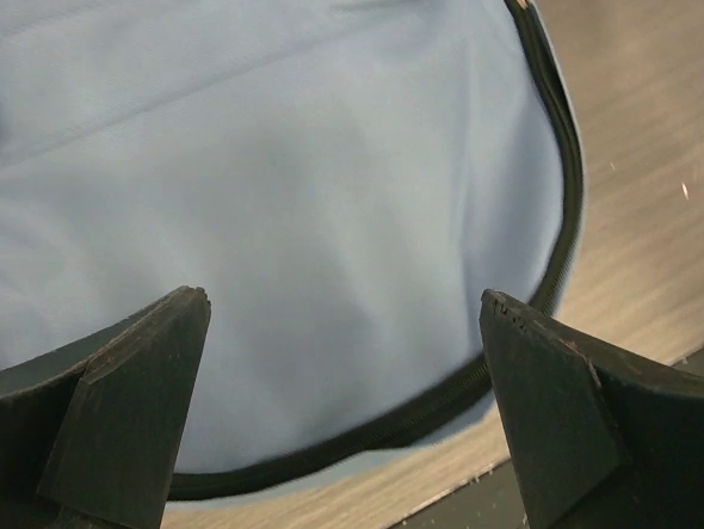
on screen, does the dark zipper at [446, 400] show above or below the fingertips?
below
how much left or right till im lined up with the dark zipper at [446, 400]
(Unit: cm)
right: 4.7
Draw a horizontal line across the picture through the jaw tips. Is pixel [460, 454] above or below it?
below
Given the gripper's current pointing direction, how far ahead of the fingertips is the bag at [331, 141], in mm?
92
